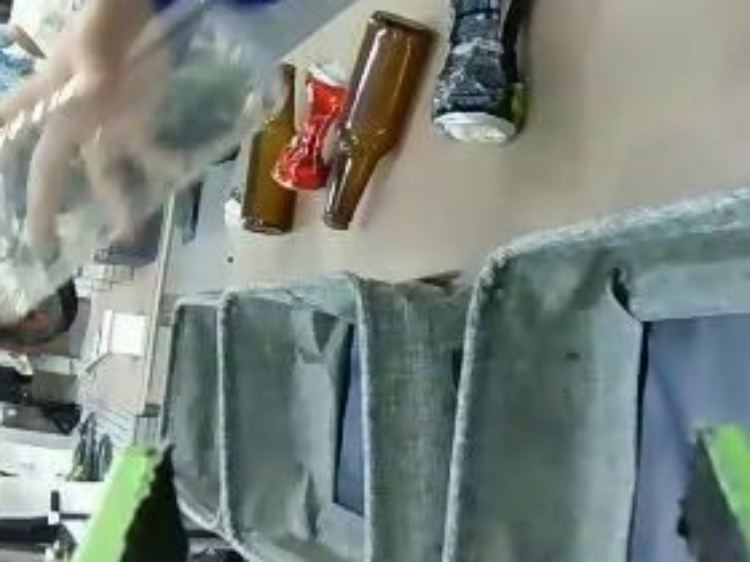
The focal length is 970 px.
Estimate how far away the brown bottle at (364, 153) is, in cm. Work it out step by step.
Actual span ≈ 19.4 cm
Opposite edges: (343, 228), (403, 19)
Apparent span = √((403 − 343)² + (228 − 19)²) = 217 px
Depth = focal length × actual span / apparent span = 970 × 19.4 / 217 = 86.7 cm
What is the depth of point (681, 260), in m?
0.449
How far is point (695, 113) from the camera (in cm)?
49.3
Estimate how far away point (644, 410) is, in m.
0.468
